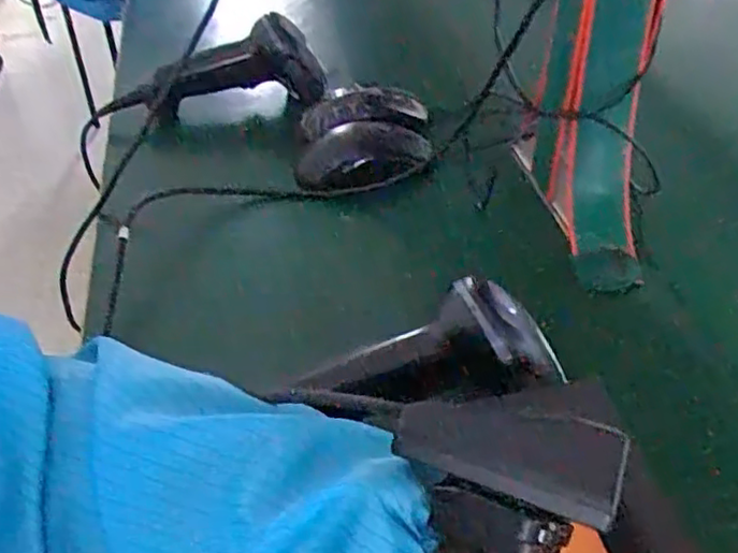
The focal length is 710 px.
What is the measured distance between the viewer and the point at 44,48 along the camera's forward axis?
2.183 metres

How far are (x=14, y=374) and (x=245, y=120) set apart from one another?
46.6cm

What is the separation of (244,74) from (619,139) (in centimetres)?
36.7

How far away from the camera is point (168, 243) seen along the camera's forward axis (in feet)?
2.049

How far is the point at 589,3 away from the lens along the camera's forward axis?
44.8cm

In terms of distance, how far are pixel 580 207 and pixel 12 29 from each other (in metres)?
2.376

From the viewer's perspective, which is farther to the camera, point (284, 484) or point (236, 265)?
point (236, 265)

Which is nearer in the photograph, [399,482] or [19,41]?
[399,482]

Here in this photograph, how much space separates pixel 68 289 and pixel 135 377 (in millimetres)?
369

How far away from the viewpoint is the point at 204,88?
0.680 m

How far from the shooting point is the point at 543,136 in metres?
0.575

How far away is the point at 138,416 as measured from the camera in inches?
10.06

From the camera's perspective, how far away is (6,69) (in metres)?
2.295

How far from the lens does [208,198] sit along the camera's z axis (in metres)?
0.569

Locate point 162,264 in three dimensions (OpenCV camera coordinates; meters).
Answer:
(-0.190, -0.011, 0.647)

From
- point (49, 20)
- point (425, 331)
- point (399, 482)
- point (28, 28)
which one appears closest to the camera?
point (399, 482)

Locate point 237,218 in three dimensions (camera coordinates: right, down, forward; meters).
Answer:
(-0.110, -0.049, 0.591)

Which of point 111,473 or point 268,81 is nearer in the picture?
point 111,473

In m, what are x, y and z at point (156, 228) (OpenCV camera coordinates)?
(-0.185, -0.042, 0.611)

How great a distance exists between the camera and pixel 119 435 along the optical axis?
252 mm

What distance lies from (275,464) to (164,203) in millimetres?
379

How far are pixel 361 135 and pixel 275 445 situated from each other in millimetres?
380

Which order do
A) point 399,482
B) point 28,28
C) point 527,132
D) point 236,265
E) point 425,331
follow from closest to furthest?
point 399,482, point 425,331, point 527,132, point 236,265, point 28,28
